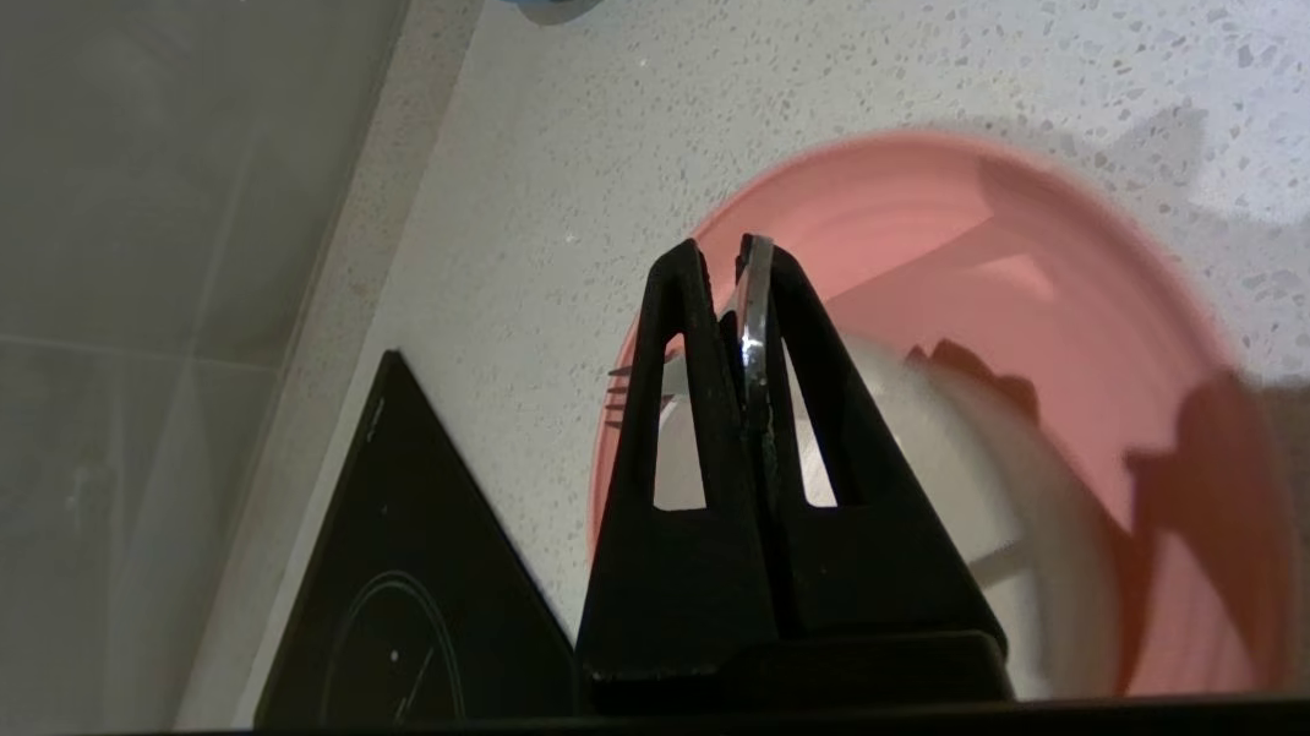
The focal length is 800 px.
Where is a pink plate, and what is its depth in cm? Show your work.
Location: (980, 268)
Endpoints: (809, 152), (1293, 623)
Size in pixels = sqrt((1293 - 809)^2 + (623 - 152)^2) = 675 px
True size: about 15.8 cm
Distance = focal length * true size / size in pixels = 800 * 15.8 / 675 = 18.7 cm
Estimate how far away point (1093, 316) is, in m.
0.18
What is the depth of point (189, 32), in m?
0.44
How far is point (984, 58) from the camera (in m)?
0.22
